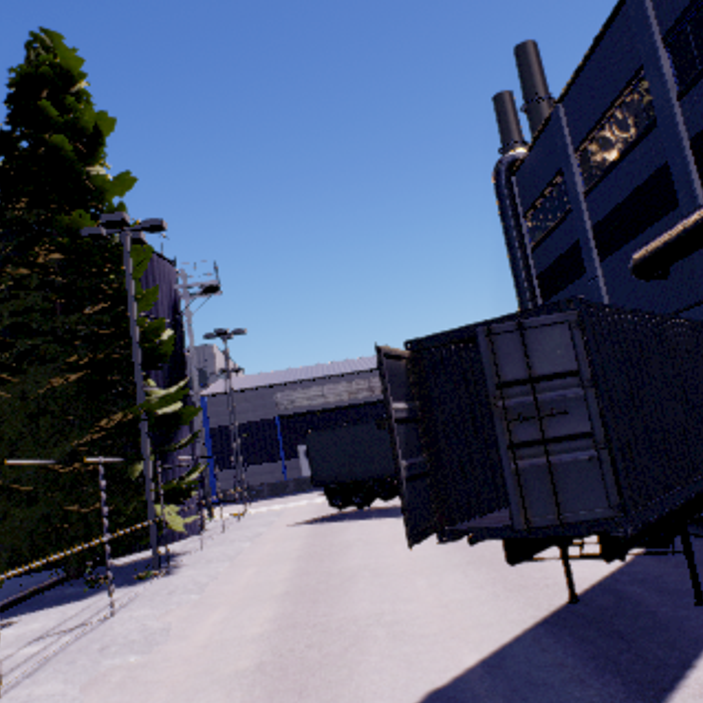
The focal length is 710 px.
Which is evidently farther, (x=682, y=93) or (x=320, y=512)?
(x=320, y=512)

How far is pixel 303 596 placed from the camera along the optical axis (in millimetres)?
13961

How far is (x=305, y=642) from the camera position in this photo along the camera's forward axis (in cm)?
1048

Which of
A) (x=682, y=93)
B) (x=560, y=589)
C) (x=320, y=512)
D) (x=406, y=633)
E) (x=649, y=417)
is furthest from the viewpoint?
(x=320, y=512)

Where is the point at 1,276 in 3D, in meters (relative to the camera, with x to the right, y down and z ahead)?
(-10.40, -2.27, 20.73)

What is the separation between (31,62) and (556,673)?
2373 centimetres

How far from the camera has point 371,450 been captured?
95.6ft

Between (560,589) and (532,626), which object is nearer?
(532,626)

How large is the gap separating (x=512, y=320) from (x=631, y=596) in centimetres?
489

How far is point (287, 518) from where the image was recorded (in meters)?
32.6

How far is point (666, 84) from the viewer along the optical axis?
20282 mm

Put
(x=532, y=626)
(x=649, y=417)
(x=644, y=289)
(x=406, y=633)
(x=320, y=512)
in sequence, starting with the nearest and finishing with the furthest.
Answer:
(x=649, y=417)
(x=532, y=626)
(x=406, y=633)
(x=644, y=289)
(x=320, y=512)

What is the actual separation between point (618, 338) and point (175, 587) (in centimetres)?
1270

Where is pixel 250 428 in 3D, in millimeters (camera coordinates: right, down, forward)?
(-8221, 6081, 57595)

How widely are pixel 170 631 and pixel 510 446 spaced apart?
813 centimetres

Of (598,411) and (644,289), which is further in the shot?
(644,289)

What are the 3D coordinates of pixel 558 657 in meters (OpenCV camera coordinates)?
(2.30, 3.37, 8.09)

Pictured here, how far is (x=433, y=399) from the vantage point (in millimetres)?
8848

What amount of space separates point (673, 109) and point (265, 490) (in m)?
42.2

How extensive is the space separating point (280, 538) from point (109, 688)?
15.2 meters

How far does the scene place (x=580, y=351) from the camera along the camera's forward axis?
7354mm

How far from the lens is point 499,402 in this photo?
7473mm

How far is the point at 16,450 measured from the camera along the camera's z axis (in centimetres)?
2044
